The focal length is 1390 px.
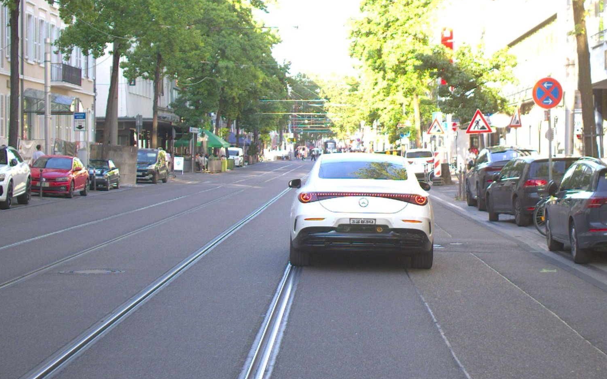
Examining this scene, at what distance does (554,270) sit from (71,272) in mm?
6224

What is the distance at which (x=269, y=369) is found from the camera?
9901 mm

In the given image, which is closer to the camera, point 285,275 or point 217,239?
point 285,275

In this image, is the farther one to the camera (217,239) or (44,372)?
(217,239)

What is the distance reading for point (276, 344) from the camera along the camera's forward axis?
11228mm

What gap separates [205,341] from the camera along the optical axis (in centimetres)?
1108

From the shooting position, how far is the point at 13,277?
54.1ft

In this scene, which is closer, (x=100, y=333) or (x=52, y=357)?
(x=52, y=357)

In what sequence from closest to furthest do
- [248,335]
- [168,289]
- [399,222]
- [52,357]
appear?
[52,357] < [248,335] < [168,289] < [399,222]

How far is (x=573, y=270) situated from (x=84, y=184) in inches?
1263

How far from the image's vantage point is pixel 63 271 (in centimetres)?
1740

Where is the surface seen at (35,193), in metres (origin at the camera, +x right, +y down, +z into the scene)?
(-7.88, 0.11, 41.09)

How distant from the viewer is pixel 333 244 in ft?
54.0

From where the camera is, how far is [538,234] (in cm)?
2547

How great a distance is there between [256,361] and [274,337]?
141cm

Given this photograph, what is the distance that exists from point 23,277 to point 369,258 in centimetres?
411

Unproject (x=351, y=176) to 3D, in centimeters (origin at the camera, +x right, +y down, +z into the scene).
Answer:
(59, -16, 1716)

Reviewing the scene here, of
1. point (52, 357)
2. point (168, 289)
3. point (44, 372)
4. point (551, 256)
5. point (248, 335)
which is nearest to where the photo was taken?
point (44, 372)

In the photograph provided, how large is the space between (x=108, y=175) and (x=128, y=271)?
39.8m

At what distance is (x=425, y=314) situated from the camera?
13058mm

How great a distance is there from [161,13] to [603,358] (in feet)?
167

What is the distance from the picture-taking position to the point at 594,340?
11.4 metres

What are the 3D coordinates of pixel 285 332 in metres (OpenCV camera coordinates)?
(-0.15, 1.20, 11.79)
